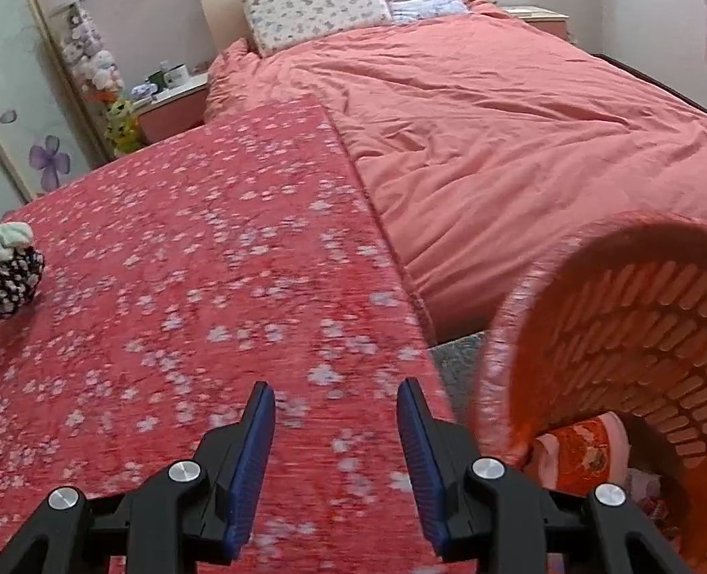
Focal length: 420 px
Q1. Is the salmon duvet at (x=508, y=120) less than 50 centimeters from the camera?
A1. no

Q2. In terms of distance to the camera, which is greater: the spot at (x=390, y=1) or the spot at (x=273, y=472)?
A2. spot at (x=390, y=1)

Q3. What's the depth to the spot at (x=301, y=91) (centimetres)? Digits only.
A3. 120.4

Q4. Next, the distance between the spot at (x=508, y=115) and the salmon duvet at (x=508, y=120). Give it in centimetres. Digits only.
A4. 4.2

Q5. The spot at (x=301, y=91) is how far from the spot at (x=17, y=190) (centimetres)? Digits only.
A5. 124.9

